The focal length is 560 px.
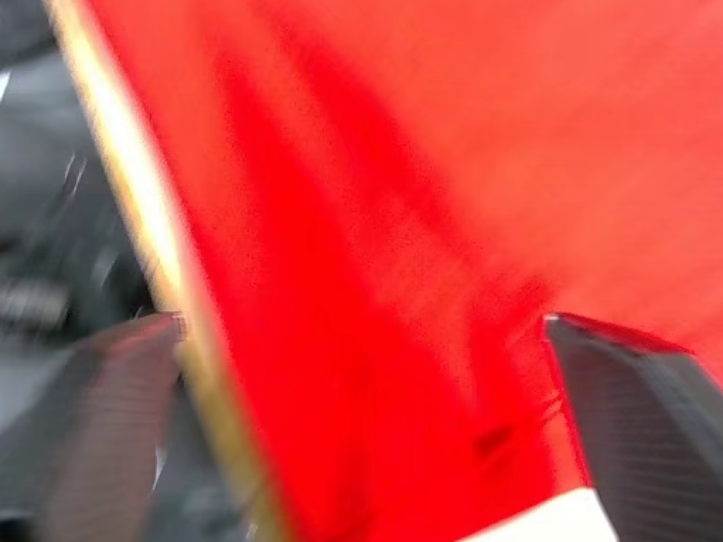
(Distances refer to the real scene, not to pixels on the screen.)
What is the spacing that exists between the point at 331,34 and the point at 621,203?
0.398ft

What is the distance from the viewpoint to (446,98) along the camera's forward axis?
0.186 metres

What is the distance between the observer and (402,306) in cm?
15.4

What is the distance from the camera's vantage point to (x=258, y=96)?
0.201m

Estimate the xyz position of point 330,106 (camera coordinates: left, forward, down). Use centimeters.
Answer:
(1.1, 19.3, -5.7)

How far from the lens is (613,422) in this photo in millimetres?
81

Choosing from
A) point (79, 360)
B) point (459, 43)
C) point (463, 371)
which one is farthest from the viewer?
point (459, 43)

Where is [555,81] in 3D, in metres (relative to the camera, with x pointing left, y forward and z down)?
(-0.063, 0.182, -0.062)

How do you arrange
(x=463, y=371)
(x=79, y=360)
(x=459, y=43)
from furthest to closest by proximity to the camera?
(x=459, y=43)
(x=463, y=371)
(x=79, y=360)

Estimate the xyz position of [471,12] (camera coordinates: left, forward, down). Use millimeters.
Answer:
(-40, 202, -94)

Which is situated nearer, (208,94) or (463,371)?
(463,371)

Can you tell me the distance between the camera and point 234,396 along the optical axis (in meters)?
0.151

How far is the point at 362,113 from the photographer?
18.9 centimetres

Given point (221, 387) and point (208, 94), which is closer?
point (221, 387)

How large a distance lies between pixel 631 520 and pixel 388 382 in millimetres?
75

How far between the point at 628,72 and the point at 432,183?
0.244 ft

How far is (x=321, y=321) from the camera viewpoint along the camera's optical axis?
157mm

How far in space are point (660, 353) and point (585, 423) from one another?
0.021 meters

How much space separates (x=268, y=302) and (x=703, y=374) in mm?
117

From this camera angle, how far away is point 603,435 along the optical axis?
0.084 m

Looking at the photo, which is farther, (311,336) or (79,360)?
(311,336)

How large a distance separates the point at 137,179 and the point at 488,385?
13.9 centimetres

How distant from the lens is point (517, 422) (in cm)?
13.4
